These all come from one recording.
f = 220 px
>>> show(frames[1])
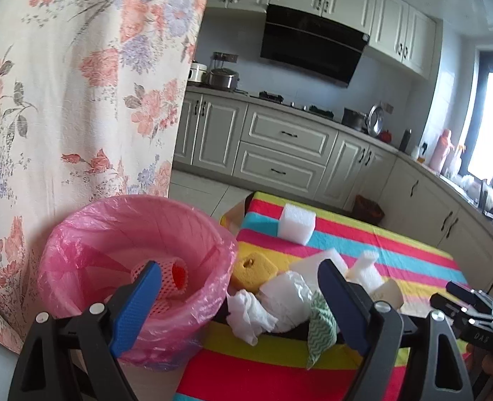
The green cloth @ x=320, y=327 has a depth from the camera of 8.7 inches.
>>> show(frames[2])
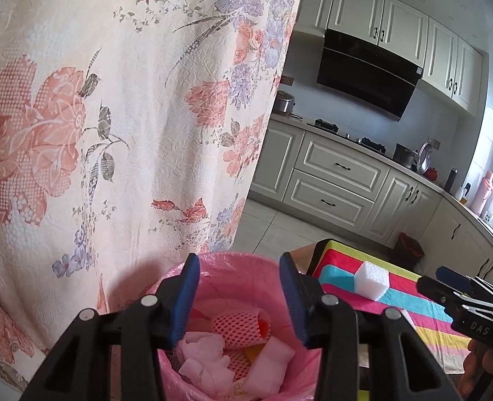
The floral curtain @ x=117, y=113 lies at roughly 6.4 inches from the camera.
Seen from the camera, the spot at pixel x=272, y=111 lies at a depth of 71.9 inches.
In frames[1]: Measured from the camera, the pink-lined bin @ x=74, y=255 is 9.4 inches away.
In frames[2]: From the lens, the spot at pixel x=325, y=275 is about 17.2 inches away.
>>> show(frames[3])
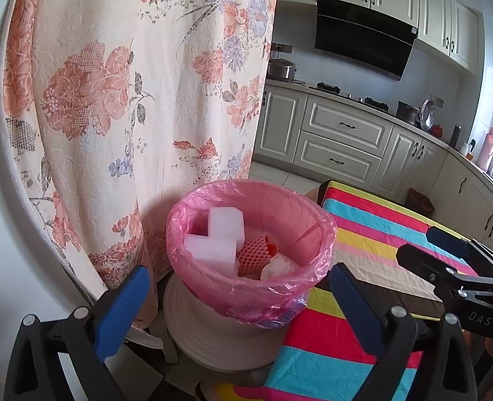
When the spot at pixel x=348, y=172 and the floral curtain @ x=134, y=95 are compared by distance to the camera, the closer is the floral curtain @ x=134, y=95.
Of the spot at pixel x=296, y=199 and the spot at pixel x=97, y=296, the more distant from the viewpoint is the spot at pixel x=296, y=199.
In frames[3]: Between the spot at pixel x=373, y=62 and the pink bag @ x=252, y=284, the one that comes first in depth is the pink bag @ x=252, y=284.
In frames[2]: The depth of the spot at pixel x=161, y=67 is 7.1 inches.
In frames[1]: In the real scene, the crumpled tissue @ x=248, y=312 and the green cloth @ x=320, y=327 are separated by 3.6 inches, point to point.
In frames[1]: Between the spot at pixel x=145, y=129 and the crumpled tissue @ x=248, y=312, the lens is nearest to the crumpled tissue @ x=248, y=312.
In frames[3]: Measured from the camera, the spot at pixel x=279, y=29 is 69.4 inches away.
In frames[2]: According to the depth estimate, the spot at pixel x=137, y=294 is 11.5 inches from the camera.
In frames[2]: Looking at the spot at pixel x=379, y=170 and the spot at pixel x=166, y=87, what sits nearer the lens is the spot at pixel x=166, y=87.
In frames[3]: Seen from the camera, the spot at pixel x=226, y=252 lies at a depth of 13.0 inches.
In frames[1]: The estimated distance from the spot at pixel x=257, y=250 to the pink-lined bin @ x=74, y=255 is 12.3 inches.
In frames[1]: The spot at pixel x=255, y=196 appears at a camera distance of 22.6 inches.
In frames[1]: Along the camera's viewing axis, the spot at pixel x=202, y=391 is 6.6 inches out.
